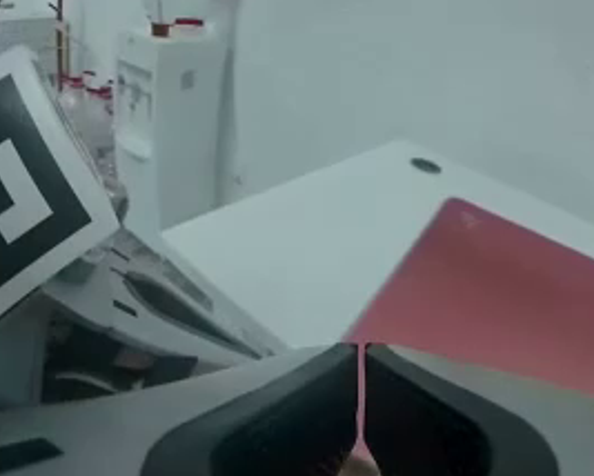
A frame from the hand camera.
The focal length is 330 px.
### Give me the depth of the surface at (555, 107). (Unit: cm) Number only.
56.8

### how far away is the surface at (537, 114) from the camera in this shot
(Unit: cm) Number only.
59.8

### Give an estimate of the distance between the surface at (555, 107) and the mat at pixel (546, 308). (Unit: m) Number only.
0.526

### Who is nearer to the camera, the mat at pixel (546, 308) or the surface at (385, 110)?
mat at pixel (546, 308)

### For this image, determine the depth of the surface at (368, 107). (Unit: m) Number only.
0.853

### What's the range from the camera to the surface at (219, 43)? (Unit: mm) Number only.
1025

